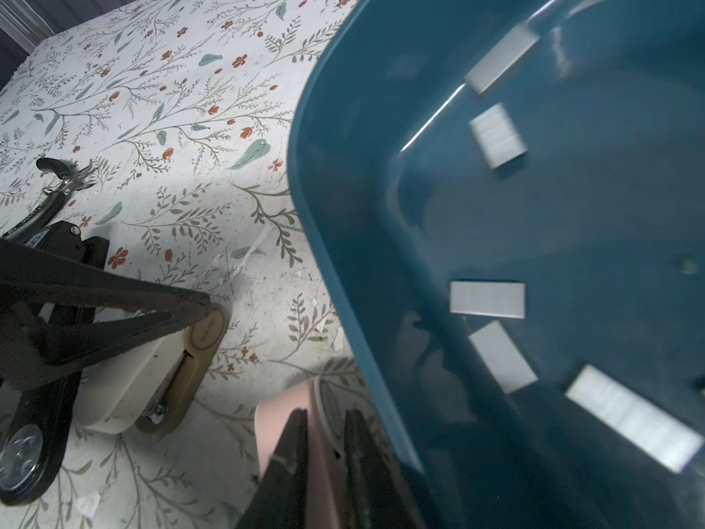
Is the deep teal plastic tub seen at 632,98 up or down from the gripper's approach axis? up
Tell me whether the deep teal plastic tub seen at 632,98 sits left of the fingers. no
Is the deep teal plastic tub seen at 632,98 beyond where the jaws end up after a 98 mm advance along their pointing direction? no
